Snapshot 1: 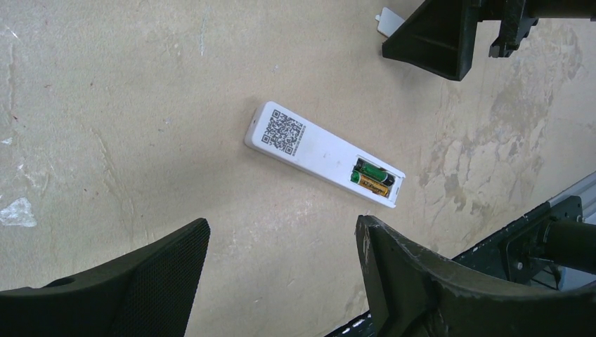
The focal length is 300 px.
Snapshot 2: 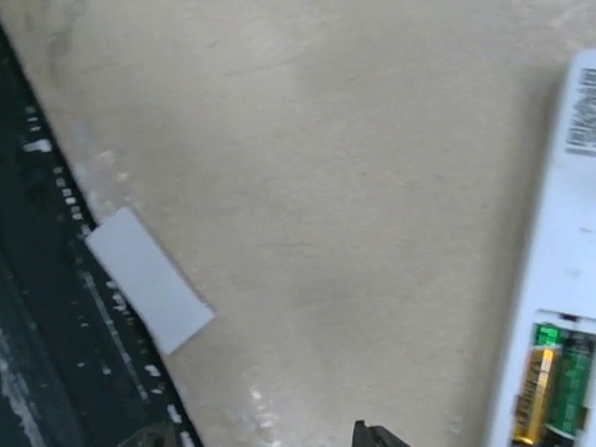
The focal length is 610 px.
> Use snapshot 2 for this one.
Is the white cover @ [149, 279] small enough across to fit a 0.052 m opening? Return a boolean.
True
